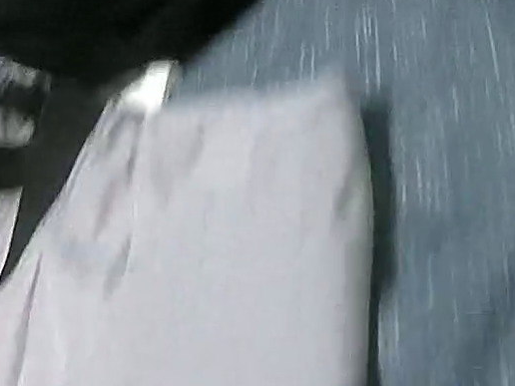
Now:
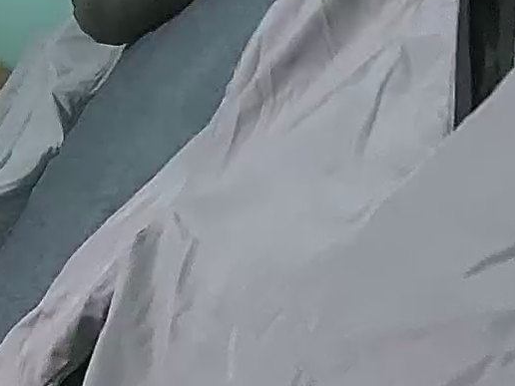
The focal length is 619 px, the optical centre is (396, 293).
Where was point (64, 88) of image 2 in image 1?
out of view
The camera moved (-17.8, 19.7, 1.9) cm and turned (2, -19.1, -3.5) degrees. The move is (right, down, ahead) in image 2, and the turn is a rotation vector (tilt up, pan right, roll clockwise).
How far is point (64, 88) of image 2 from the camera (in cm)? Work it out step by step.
Match in image 1: out of view, so can't triangulate
Depth by eye ≈ 102.9 cm
